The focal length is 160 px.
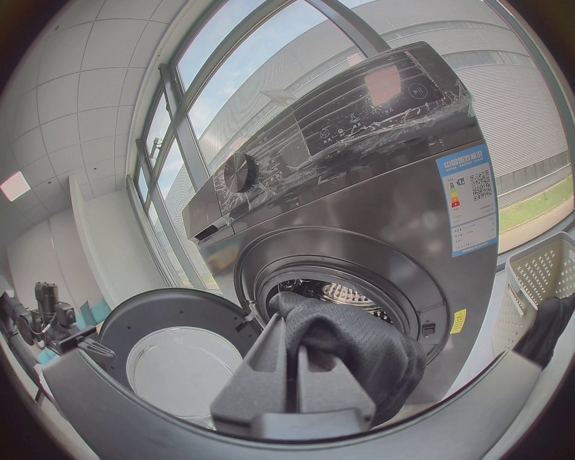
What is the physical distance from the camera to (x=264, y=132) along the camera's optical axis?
0.601 ft

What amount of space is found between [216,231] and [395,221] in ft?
1.016

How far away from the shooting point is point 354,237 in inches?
7.07

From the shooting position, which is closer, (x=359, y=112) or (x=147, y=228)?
(x=359, y=112)

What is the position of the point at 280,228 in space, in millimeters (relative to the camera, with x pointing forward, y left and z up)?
(224, 11, 2)

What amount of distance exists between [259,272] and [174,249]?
8.153ft

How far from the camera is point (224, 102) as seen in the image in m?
0.944

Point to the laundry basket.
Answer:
(538, 270)

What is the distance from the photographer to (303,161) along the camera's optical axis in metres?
0.163

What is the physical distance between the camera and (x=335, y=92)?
126 mm

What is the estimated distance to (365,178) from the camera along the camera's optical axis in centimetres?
14.7

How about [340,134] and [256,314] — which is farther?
[256,314]

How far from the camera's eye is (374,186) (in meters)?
0.145

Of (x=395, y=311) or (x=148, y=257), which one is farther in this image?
(x=148, y=257)

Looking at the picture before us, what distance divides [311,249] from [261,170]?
0.130 metres

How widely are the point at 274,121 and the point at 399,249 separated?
0.708 ft

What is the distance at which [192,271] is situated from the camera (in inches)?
84.75

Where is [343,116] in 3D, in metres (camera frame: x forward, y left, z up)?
(0.129, -0.055, 0.114)
